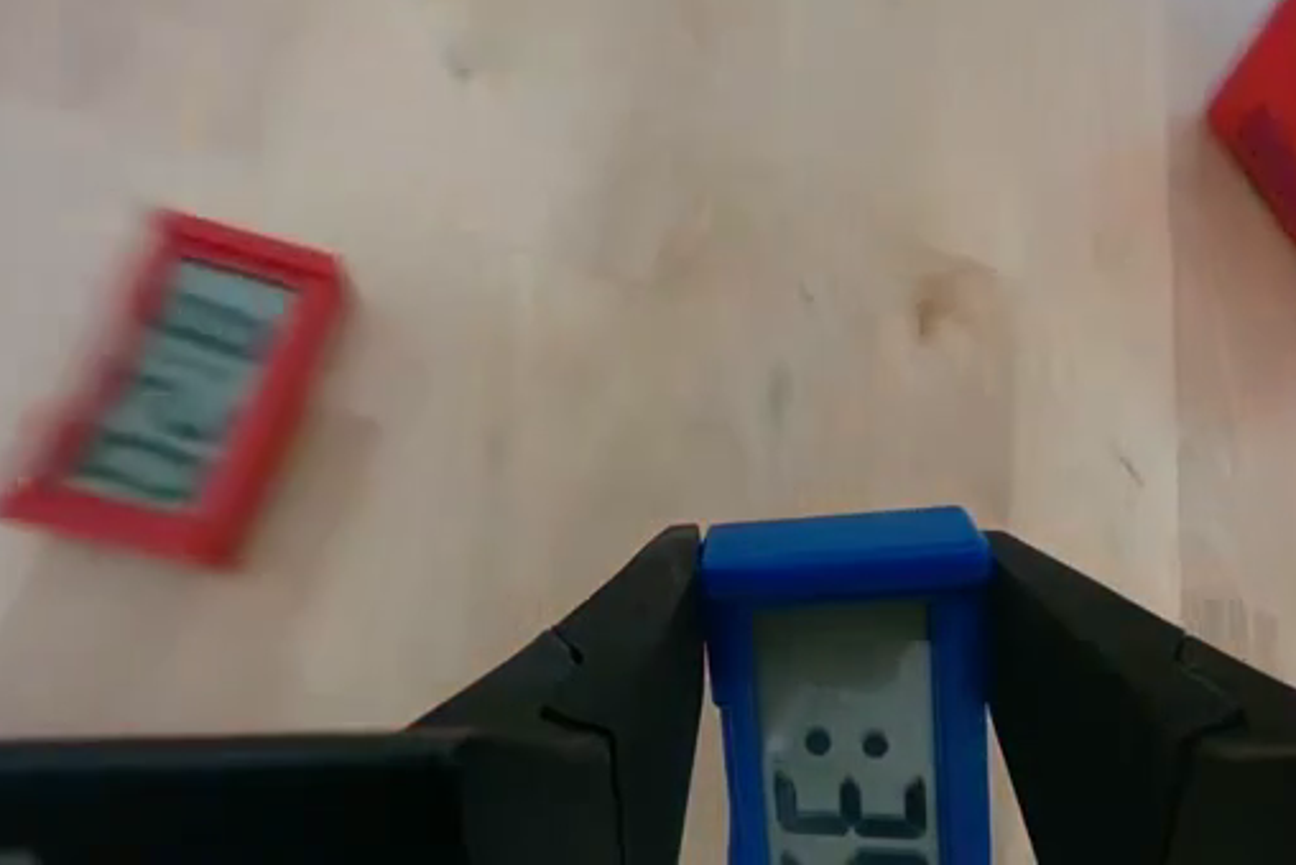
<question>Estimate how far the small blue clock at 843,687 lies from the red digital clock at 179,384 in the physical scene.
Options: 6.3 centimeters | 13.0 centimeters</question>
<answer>13.0 centimeters</answer>
